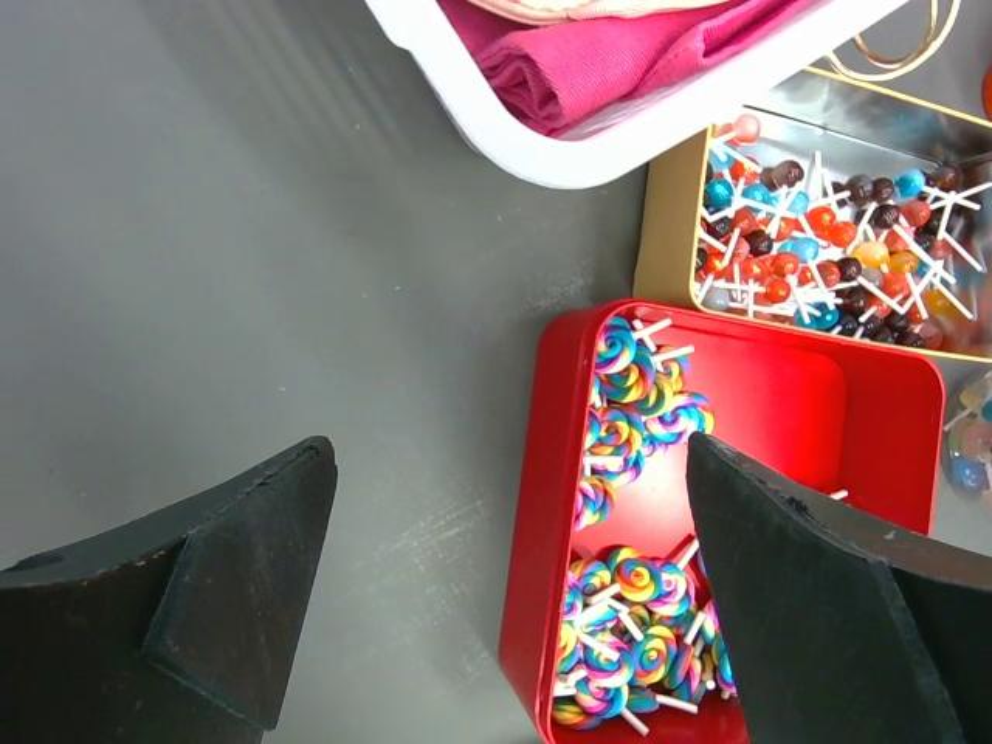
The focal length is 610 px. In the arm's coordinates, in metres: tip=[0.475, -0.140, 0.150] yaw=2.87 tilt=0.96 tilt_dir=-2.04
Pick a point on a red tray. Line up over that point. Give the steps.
Red tray: pixel (834, 411)
Where the gripper would land: (433, 431)
Gap right in the image ≈ 0.222 m
Gap up in the image ≈ 0.008 m
Image right, in the arm's axes = (cos(yaw), sin(yaw)) = (cos(2.87), sin(2.87)) = (-0.963, 0.268)
Image up, in the arm's axes = (-sin(yaw), cos(yaw)) = (-0.268, -0.963)
Move = gap right × image right + gap up × image up = 0.222 × (-0.963, 0.268) + 0.008 × (-0.268, -0.963) = (-0.216, 0.052) m
Goal = tip + move = (0.475, -0.140) + (-0.216, 0.052) = (0.259, -0.088) m
Distance to move = √((-0.216)² + 0.052²) = 0.222 m
Already lined up (within 0.02 m)? 0.222 ≥ 0.02, so no
